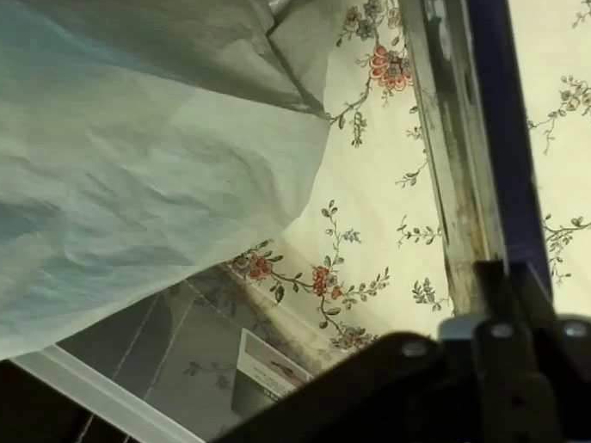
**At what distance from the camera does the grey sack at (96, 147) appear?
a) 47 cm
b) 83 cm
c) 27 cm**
c)

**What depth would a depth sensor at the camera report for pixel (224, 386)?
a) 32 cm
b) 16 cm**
a)

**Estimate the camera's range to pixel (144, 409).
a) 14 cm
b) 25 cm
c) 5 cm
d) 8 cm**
b)

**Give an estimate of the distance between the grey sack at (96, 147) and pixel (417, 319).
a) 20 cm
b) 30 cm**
b)

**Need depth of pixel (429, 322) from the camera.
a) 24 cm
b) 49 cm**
b)

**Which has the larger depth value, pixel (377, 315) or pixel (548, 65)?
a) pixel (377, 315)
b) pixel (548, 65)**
a)

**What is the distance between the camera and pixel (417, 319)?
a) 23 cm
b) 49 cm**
b)

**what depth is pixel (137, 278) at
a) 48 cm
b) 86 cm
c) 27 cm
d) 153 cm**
c)

